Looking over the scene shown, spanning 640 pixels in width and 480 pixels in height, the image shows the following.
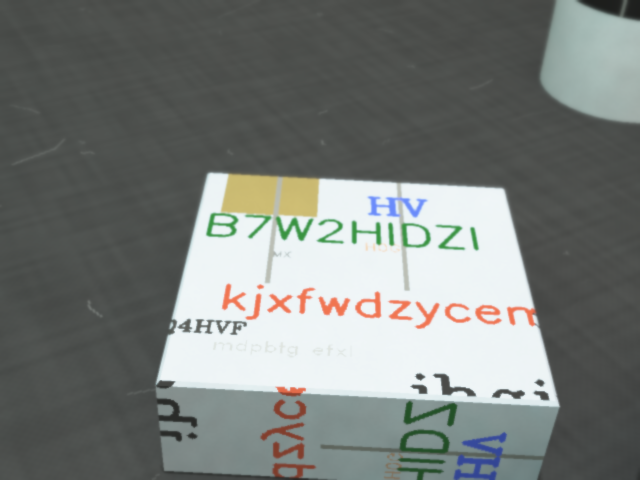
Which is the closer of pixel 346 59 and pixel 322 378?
pixel 322 378

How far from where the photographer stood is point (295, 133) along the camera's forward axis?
0.313 m

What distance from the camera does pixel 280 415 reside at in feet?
0.588

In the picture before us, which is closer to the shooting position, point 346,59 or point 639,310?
point 639,310

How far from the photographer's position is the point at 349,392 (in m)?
0.175

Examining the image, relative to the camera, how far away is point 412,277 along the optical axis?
0.205m

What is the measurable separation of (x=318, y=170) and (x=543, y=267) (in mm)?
83

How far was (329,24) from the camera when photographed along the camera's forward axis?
0.393m

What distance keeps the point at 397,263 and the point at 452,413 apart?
44mm

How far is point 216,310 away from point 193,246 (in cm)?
2.4

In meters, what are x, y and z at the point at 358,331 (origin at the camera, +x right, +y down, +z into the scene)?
(0.008, 0.020, 0.189)

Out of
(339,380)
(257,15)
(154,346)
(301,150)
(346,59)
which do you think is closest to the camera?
(339,380)

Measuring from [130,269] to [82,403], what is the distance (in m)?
0.051

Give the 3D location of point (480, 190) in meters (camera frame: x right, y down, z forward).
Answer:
(0.044, -0.014, 0.236)

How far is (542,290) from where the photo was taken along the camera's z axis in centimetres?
24.8

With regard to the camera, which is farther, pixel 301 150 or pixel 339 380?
pixel 301 150

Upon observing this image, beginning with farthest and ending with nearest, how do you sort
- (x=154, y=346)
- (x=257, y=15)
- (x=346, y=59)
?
1. (x=257, y=15)
2. (x=346, y=59)
3. (x=154, y=346)

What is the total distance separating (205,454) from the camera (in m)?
0.187

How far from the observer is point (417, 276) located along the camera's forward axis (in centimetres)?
20.5

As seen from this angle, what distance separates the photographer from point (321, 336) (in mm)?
187

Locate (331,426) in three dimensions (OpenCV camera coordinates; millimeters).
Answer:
(2, 39, 181)

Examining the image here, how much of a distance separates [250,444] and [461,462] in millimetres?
46

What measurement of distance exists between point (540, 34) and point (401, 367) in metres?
0.259
